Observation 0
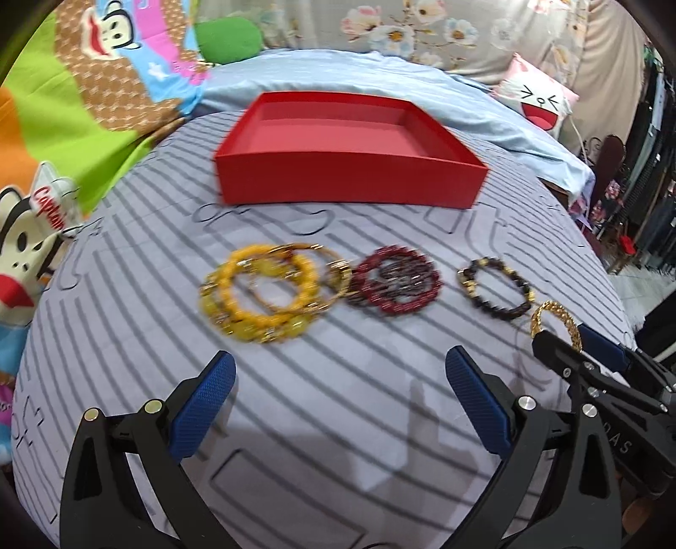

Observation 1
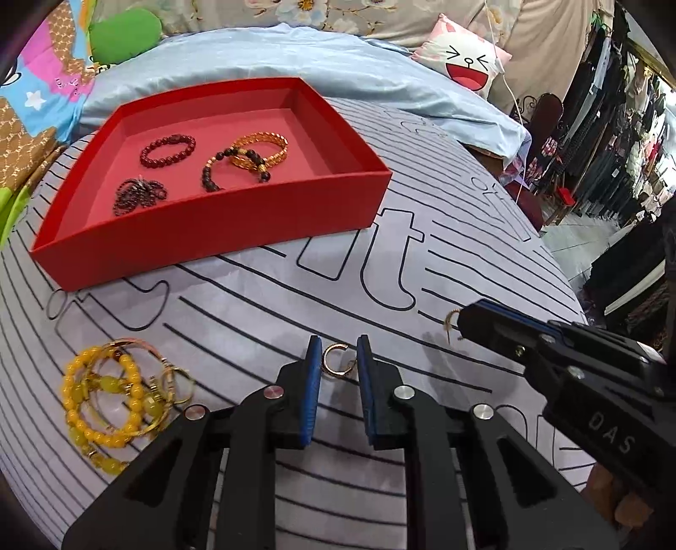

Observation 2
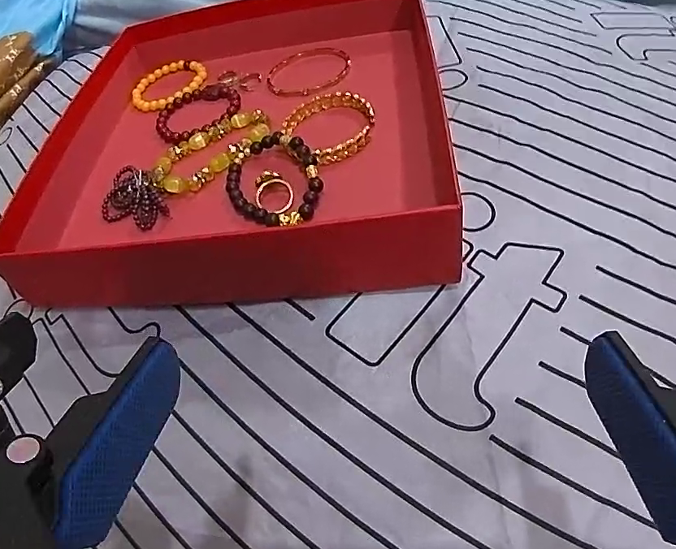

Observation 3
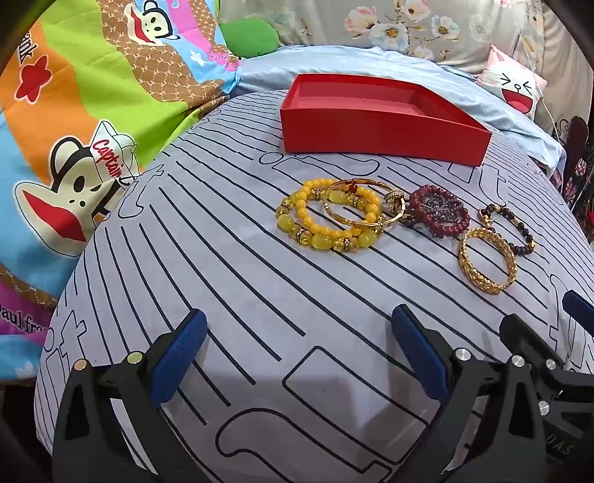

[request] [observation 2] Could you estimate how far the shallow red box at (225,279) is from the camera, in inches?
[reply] Roughly 8.5 in from the viewpoint.
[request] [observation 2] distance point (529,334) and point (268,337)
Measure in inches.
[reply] It's about 4.4 in.
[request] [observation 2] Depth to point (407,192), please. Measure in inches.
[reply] About 10.0 in.
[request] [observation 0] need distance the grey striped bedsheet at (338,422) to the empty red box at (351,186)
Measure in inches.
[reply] That's roughly 6.8 in.
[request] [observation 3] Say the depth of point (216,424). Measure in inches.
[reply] Close to 3.2 in.
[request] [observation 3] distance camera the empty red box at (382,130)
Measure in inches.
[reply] Estimated at 7.6 in.
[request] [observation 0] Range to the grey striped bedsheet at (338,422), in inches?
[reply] Estimated at 4.6 in.
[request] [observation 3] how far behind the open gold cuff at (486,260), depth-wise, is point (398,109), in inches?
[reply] 7.7 in, approximately.
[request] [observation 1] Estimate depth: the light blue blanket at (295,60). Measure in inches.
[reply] Looks like 15.3 in.
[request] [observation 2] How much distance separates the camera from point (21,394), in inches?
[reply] About 8.9 in.
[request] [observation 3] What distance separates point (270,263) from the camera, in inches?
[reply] I'd say 5.6 in.
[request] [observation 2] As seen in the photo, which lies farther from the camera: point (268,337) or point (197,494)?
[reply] The farther one is point (268,337).
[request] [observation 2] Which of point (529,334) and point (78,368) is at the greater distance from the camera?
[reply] point (78,368)
